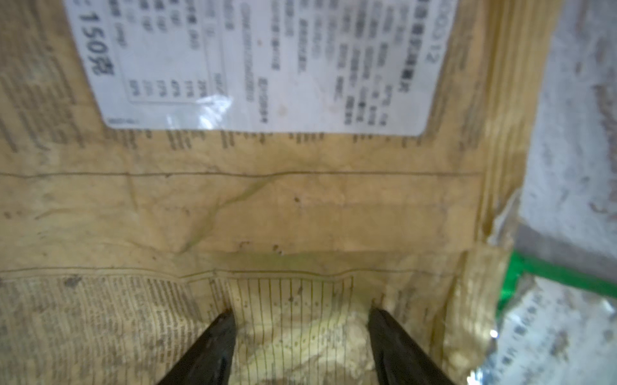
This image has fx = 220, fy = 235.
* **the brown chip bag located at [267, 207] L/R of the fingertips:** Left.
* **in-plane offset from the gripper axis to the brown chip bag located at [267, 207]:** 1.3 cm to the left, 4.9 cm up.
